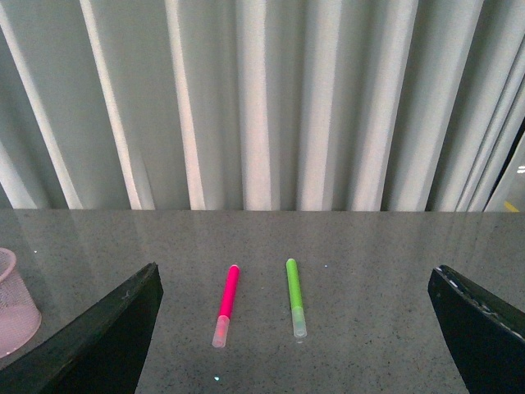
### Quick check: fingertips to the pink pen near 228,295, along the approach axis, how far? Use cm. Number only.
24

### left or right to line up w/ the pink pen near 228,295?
left

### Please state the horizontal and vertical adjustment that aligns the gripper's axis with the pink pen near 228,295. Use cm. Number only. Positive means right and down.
[-6, 26]

